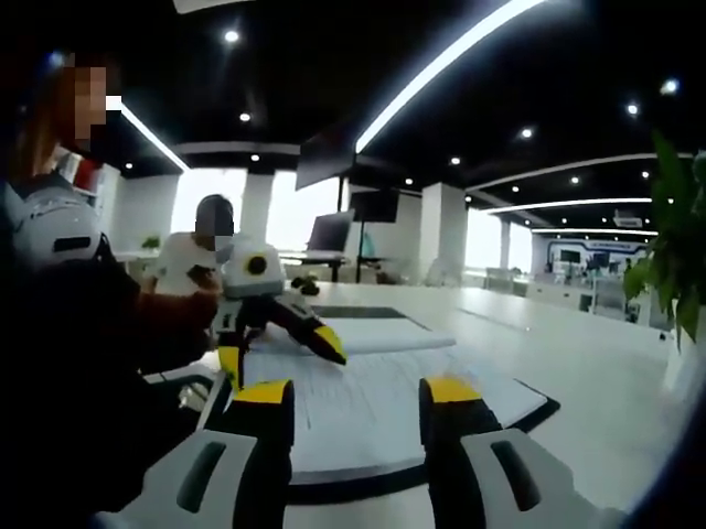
Operator: Straight-line distance, the monitor at <331, 231> to point <296, 206> (m)? No need to be exact. Answer in a sentence.
Robot: They're about 3.8 metres apart.
Operator: Which is further into the scene, the monitor at <331, 231> or the document at <375, 402>? Tell me briefly.
Robot: The monitor.
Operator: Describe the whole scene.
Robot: Grippers with yellow tips reach over papers on a white table in a large office. Two people with blurred faces are on the left, and a green plant is on the right. The ceiling is dark with bright strip lights and spotlights, and screens stand in the background.
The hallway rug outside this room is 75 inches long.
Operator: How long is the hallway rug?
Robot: 75 inches
Operator: Point <413, 288> vs point <386, 115>: is the first one nearer the camera? Reply YES or NO.
Robot: YES.
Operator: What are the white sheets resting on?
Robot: The white sheets are resting on a dark-edged board or folder on the table.
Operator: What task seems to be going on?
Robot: Grippers with yellow tips seem to be handling sheets of paper on a table.
